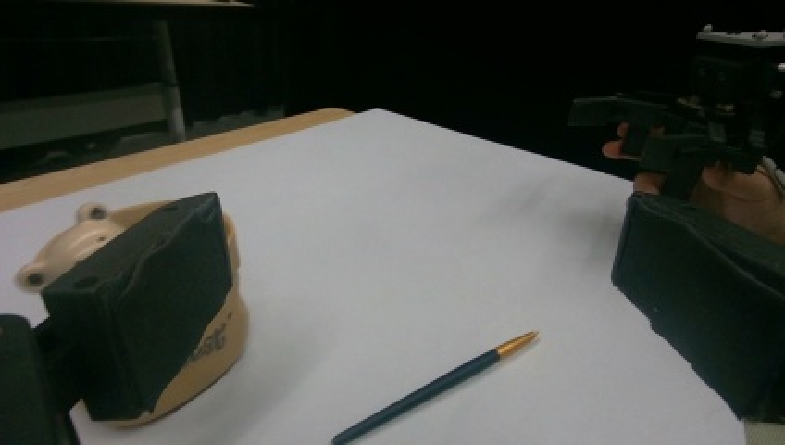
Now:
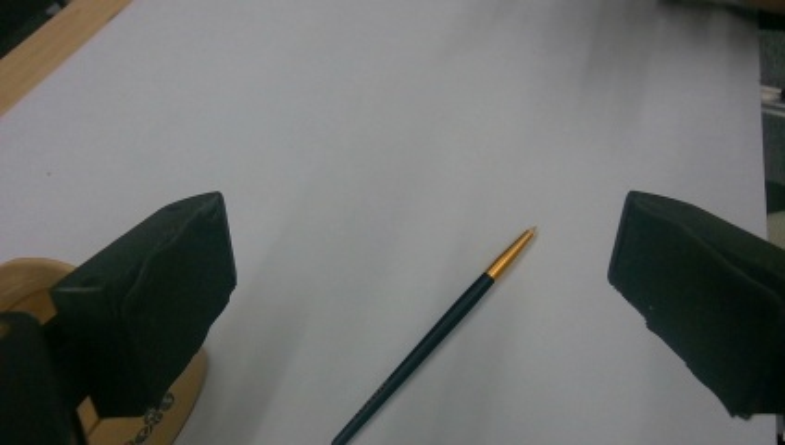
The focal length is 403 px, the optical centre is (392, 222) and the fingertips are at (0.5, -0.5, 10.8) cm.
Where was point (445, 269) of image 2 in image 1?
[460, 341]
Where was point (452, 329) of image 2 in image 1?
[460, 383]
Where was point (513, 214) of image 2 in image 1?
[520, 321]
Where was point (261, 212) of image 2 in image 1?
[312, 275]
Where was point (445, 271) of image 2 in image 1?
[459, 342]
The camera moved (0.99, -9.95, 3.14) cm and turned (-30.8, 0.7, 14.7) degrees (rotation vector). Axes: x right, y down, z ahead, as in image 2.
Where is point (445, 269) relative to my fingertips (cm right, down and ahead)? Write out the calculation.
In image 1: (460, 341)
Lens distortion: small
Corrected for the turn = (460, 341) rotated by (30.8, -0.7, -14.7) degrees = (455, 100)
Parallax in y = 100 - 269 = -169 px
Pixels from centre = 100 - 222 = -122 px
Depth = (focal length × move down - pixels from centre × move ahead) / parallax = (403 × (-9.95) - (-122) × 3.14) / (-169) = (-4009.85 - (-383.08)) / (-169) = -3626.77 / (-169) = 21.5 cm
Right of the camera = (x - centre x) × depth / focal length = (445 - 392) × 21.5 / 403 = 2.8 cm
Down from the camera = (y - centre y) × depth / focal length = (269 - 222) × 21.5 / 403 = 2.5 cm
From the fingertips = (right, down, depth) - fingertips = (2.8, 2.5, 21.5) - (0.5, -0.5, 10.8) = (2.3, 3.0, 10.7) cm
Is that point where the fingertips would close? no
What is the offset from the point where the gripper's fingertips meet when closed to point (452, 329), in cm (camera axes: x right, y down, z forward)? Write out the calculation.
In image 1: (460, 383)
Lens distortion: small
Corrected for the turn = (460, 383) rotated by (30.8, -0.7, -14.7) degrees = (461, 140)
Parallax in y = 140 - 329 = -189 px
Pixels from centre = 140 - 222 = -82 px
Depth = (focal length × move down - pixels from centre × move ahead) / parallax = (403 × (-9.95) - (-82) × 3.14) / (-189) = (-4009.85 - (-257.48)) / (-189) = -3752.37 / (-189) = 19.9 cm
Right of the camera = (x - centre x) × depth / focal length = (452 - 392) × 19.9 / 403 = 3.0 cm
Down from the camera = (y - centre y) × depth / focal length = (329 - 222) × 19.9 / 403 = 5.3 cm
From the fingertips = (right, down, depth) - fingertips = (3.0, 5.3, 19.9) - (0.5, -0.5, 10.8) = (2.5, 5.8, 9.1) cm
Is that point where the fingertips would close? no
